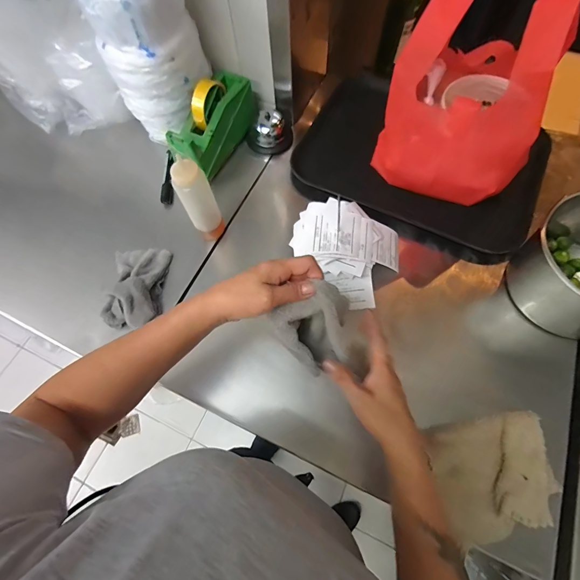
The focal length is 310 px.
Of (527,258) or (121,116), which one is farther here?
(121,116)

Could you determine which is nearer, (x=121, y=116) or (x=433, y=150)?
(x=433, y=150)

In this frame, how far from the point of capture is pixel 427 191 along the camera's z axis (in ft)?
1.87

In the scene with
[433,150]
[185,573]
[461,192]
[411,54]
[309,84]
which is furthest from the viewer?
[309,84]

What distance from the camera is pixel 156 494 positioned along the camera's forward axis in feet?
0.71

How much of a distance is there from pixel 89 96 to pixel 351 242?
0.64m

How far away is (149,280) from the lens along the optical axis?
0.52 metres

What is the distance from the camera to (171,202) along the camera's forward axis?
61.2cm

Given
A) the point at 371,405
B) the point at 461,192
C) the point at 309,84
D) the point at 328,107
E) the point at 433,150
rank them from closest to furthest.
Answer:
the point at 371,405, the point at 433,150, the point at 461,192, the point at 328,107, the point at 309,84

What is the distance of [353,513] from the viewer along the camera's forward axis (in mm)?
1036

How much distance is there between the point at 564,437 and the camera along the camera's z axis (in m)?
0.42

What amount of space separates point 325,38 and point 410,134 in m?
0.38

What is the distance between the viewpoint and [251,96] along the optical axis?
2.054ft

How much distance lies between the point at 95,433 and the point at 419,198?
634 millimetres

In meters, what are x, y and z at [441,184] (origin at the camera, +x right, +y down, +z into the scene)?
(0.260, -0.181, 0.536)

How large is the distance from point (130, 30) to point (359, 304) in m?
0.56

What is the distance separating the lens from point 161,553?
183 millimetres

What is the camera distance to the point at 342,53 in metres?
1.52

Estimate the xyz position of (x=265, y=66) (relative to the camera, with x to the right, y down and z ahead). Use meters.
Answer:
(-0.047, -0.427, 0.596)

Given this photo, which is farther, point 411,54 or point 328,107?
point 328,107

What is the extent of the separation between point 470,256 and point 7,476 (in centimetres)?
63.2

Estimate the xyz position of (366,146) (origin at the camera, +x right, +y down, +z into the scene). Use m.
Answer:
(0.155, -0.289, 0.632)

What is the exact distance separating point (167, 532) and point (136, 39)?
0.64 meters
